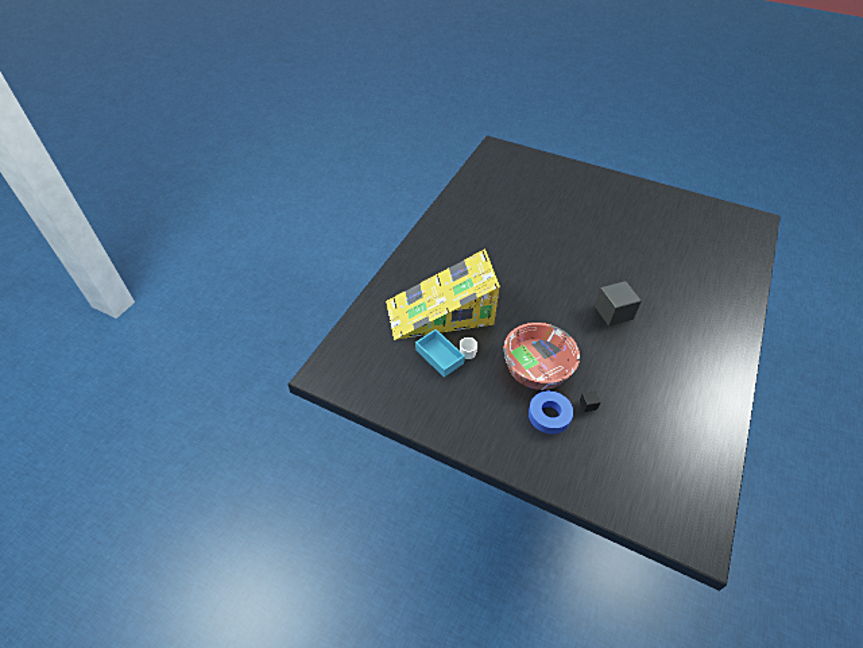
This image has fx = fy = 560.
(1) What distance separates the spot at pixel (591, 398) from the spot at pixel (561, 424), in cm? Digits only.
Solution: 7.1
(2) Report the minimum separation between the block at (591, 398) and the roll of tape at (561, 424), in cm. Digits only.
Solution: 2.4
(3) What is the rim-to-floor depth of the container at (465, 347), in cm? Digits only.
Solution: 2.1
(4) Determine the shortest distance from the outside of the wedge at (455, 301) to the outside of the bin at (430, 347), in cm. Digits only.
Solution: 0.8
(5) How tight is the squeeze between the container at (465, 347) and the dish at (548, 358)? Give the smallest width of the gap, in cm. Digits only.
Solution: 4.7
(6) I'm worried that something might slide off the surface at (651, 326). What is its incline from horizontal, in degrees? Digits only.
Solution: 0
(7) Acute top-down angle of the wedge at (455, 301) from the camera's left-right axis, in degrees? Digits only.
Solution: 12
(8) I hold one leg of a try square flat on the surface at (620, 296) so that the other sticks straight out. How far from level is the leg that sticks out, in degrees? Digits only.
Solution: 90
